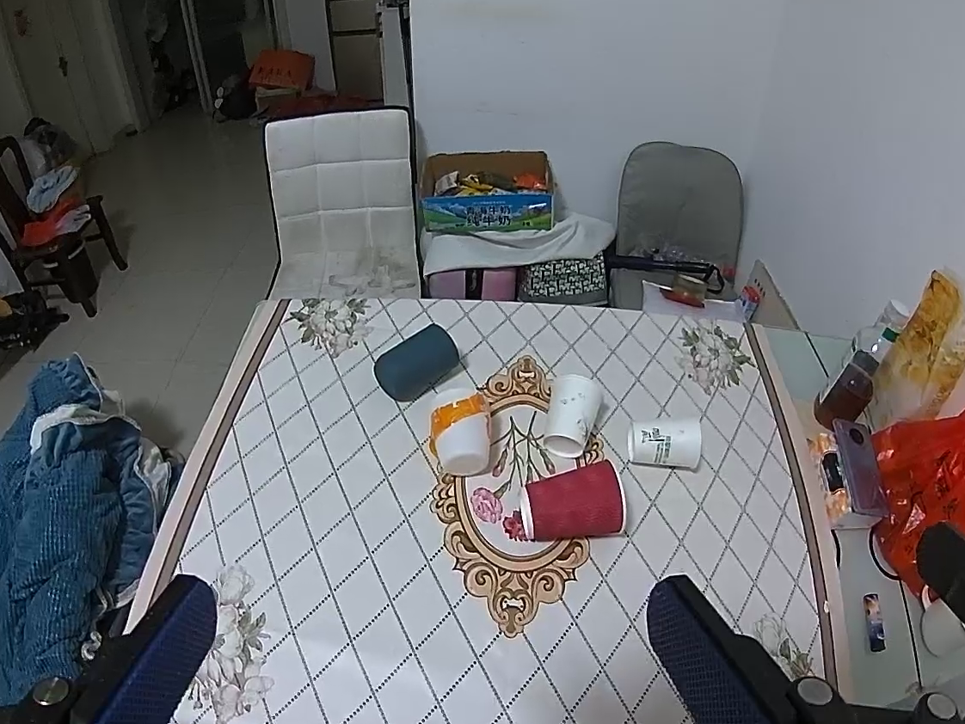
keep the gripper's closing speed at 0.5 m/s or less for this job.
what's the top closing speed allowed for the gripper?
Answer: 0.5 m/s
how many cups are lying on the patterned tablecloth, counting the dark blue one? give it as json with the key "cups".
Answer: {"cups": 5}
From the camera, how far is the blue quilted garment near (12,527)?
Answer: about 35.2 inches
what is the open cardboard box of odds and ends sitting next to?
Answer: the box is next to the white padded chair.
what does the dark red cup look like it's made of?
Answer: paper or cardboard
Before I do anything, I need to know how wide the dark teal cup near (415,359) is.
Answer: about 3.2 inches
